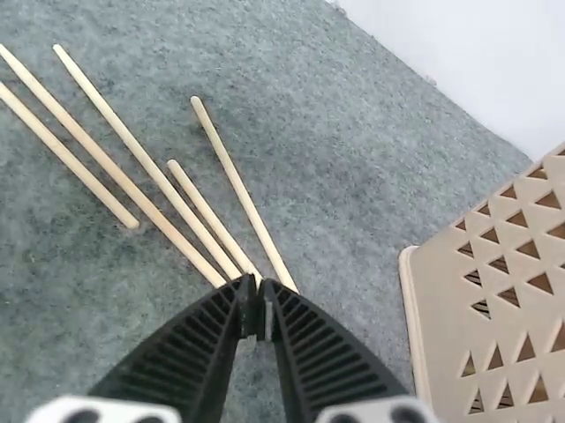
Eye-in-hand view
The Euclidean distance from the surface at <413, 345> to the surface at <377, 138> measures 16.1 cm.
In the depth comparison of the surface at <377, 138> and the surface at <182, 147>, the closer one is the surface at <182, 147>.
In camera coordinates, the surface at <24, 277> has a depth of 15.9 cm.
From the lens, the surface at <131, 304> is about 17.0 cm away.
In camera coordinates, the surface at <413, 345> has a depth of 21.9 cm.
